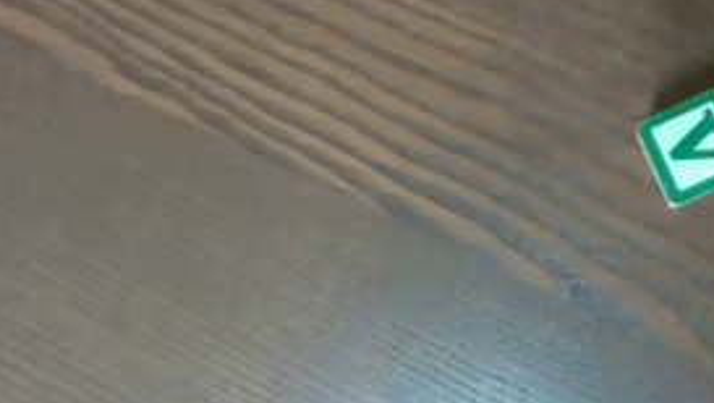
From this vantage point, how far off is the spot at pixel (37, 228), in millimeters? About 377 millimeters from the camera.
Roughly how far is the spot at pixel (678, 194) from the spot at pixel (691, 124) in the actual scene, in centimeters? Around 2.4 centimeters, point to point.
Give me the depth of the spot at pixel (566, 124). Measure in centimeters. Its depth is about 30.7 centimeters.
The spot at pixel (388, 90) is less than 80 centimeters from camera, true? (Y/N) Y
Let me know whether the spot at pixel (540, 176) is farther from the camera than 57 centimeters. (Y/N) N
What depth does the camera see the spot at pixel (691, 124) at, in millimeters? Maybe 263 millimeters.
